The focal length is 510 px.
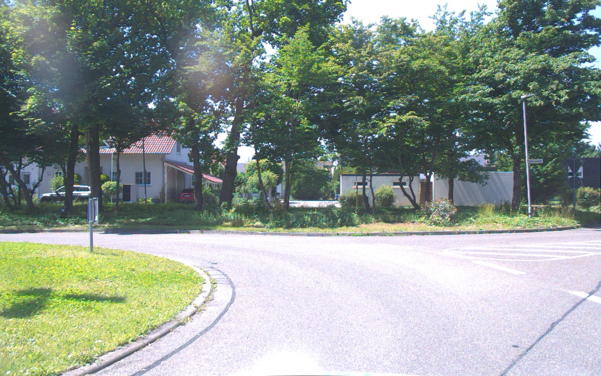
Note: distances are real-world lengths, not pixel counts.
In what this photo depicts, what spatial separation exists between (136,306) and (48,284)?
1.87 m

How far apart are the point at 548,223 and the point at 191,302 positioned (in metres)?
17.2

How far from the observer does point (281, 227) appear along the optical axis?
18.8m

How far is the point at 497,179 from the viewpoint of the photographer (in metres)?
37.1

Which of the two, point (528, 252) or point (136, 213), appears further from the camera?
point (136, 213)

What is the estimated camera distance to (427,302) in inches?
265

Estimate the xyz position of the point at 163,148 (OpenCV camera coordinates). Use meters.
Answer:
(-11.98, -2.91, 42.66)

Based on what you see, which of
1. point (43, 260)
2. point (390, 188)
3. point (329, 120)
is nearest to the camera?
point (43, 260)

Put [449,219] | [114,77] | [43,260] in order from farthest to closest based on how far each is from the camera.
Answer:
[114,77] > [449,219] > [43,260]

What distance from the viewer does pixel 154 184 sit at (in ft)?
140

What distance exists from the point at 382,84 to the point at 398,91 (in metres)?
1.51

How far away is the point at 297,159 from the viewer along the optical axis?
20782mm

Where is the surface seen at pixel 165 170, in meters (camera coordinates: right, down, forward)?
(-11.87, -1.13, 42.79)

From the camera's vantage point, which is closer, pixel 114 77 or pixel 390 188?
pixel 114 77

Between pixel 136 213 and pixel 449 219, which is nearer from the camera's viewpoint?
pixel 449 219

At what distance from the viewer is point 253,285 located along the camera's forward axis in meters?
7.81

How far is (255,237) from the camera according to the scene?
1637cm

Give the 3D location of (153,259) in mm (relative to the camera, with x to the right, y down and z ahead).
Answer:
(-3076, 1433, 10251)

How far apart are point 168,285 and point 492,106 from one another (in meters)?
22.3

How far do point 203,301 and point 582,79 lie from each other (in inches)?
789

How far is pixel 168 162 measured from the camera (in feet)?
139

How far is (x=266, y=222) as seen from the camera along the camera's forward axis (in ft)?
63.3

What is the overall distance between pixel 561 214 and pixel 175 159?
33106mm
